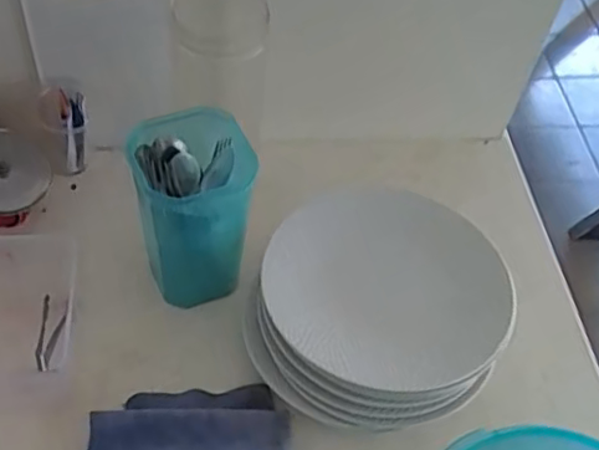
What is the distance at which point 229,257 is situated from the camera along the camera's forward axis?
659 millimetres

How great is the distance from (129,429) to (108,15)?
398 millimetres

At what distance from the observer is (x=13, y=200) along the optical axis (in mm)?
671

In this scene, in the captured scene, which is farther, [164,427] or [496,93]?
[496,93]

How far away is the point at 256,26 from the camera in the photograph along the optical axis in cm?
64.2

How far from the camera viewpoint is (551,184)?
2.168 meters

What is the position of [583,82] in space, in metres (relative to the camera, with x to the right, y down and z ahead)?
(0.903, -0.452, 2.436)

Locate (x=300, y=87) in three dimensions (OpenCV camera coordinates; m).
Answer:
(-0.001, -0.157, 0.832)

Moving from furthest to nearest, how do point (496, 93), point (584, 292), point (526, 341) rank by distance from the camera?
1. point (584, 292)
2. point (496, 93)
3. point (526, 341)

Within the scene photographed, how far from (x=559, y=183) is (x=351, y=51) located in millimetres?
1511

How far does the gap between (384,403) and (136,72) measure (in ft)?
1.406

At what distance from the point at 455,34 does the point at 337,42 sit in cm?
13.3

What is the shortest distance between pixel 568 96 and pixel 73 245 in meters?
2.090

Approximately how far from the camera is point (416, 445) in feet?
2.019

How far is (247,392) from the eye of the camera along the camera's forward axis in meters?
0.637

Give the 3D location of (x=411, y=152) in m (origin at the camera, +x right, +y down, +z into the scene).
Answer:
(0.132, -0.085, 0.875)

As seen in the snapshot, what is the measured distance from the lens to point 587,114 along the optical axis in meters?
2.356

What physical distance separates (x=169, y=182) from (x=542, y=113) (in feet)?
6.460

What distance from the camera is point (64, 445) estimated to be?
587mm

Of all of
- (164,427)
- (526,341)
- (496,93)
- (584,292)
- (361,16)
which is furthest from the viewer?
(584,292)

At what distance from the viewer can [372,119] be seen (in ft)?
2.905

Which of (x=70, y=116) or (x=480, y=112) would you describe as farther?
(x=480, y=112)
